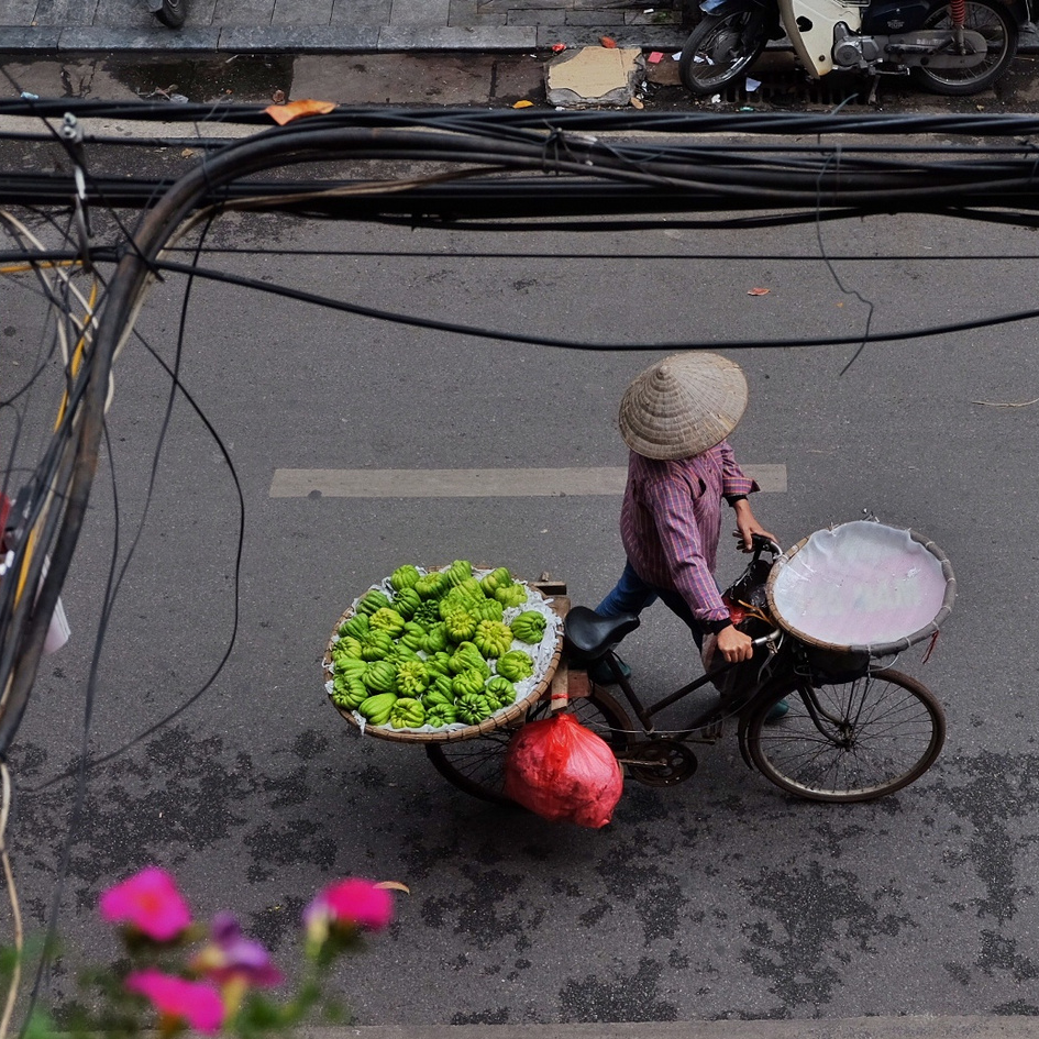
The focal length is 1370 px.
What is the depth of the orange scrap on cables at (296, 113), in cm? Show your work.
Edge pixels: (269, 117), (335, 102)
True span ≈ 14.9 cm
Span in the image = √((335 - 269)² + (117 - 102)²) = 68 px
Distance from the camera = focal length · true span / span in the image = 1370 · 14.9 / 68 = 300.2 cm
